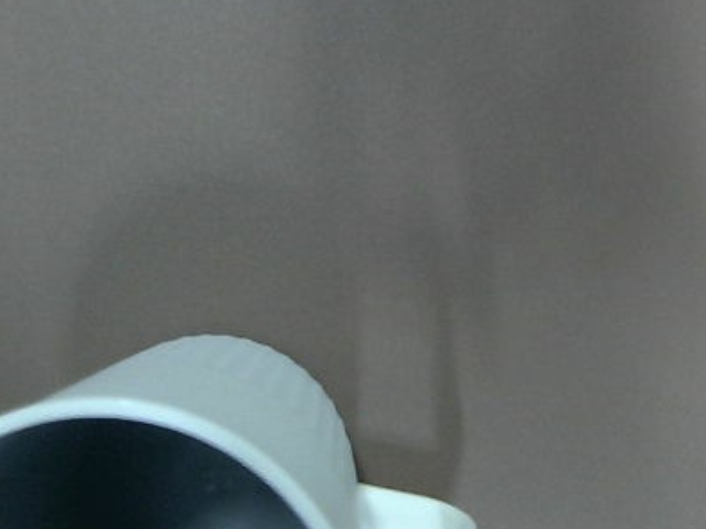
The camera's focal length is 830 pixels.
What's the distance from my viewpoint to the spot at [335, 254]? Measure in inches.
=> 8.7 inches
What's the camera depth reading for the spot at [594, 15]? Measure in inches.
=> 8.6 inches
how far between the spot at [594, 15] and the spot at [335, 186]
Measure in inches.
=> 3.3 inches
If I'm looking through this camera, how far away is the spot at [335, 186]? Measure in inches.
=> 8.7 inches
Distance of the spot at [79, 336] relative to the spot at [335, 254]? Measure in inches.
=> 2.9 inches
